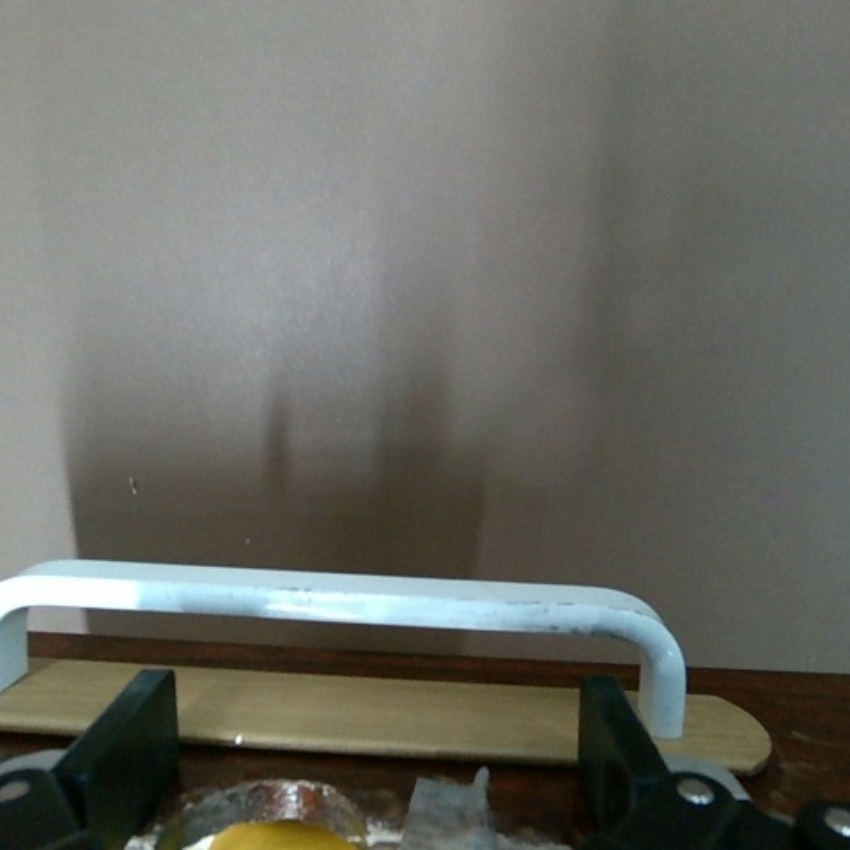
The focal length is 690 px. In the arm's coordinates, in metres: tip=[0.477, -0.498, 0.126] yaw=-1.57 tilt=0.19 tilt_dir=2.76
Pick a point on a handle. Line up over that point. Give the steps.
Handle: pixel (312, 604)
Where the gripper would land: (419, 495)
Error right in the picture ≈ -0.015 m
Error up in the picture ≈ 0.022 m, after correcting for the viewing angle (in raw pixels, the point is below the landing spot)
Picture right, in the arm's axes = (cos(yaw), sin(yaw)) = (cos(-1.57), sin(-1.57)) = (0.001, -1.000)
Picture up, in the arm's axes = (-sin(yaw), cos(yaw)) = (1.000, 0.001)
Move = error right · picture right + error up · picture up = -0.015 · (0.001, -1.000) + 0.022 · (1.000, 0.001) = (0.022, 0.015) m
New position = tip + move = (0.477, -0.498) + (0.022, 0.015) = (0.499, -0.483) m
Length of the move = √(0.022² + 0.015²) = 0.027 m
Already lined up (within 0.02 m)? 0.027 ≥ 0.02, so no
